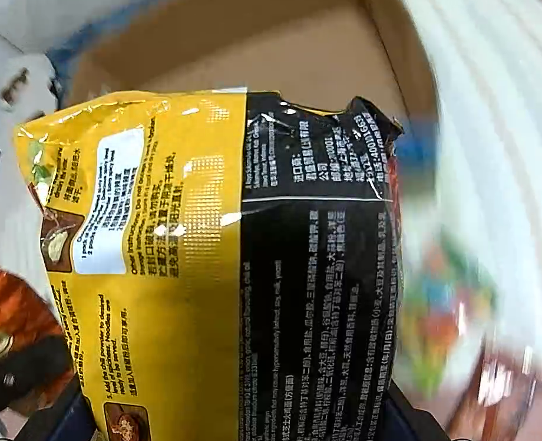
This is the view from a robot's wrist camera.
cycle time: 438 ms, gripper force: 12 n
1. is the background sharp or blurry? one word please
blurry
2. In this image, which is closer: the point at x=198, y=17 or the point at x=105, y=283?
point at x=105, y=283
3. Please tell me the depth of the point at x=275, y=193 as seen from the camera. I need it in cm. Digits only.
7
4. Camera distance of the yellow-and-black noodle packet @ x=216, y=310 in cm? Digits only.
7
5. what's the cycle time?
438 ms
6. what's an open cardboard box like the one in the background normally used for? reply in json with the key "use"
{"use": "holding, storing or shipping things"}
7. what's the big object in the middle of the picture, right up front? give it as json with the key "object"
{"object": "yellow and black noodle packet"}
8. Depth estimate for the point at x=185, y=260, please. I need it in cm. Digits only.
7
